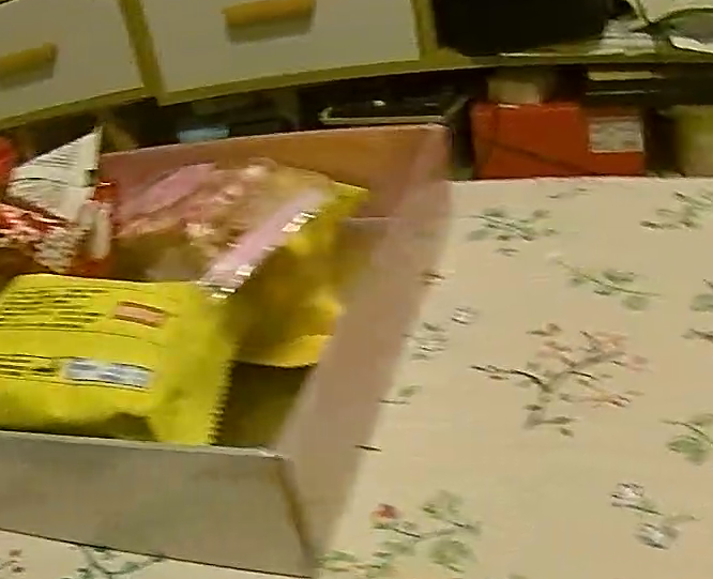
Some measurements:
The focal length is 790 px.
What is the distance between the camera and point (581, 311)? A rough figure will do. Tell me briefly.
The camera's distance to point (581, 311) comes out to 274 mm.

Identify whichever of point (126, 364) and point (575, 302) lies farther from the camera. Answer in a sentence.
Checking point (126, 364) against point (575, 302), the farther from the camera turns out to be point (575, 302).

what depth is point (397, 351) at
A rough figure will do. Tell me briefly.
The distance from the camera to point (397, 351) is 266 mm.

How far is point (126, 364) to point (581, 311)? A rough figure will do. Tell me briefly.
The 3D distance between point (126, 364) and point (581, 311) comes to 158 mm.

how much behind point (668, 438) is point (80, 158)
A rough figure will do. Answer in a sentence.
Taking point (668, 438) as the reference, point (80, 158) is farther away by 144 mm.

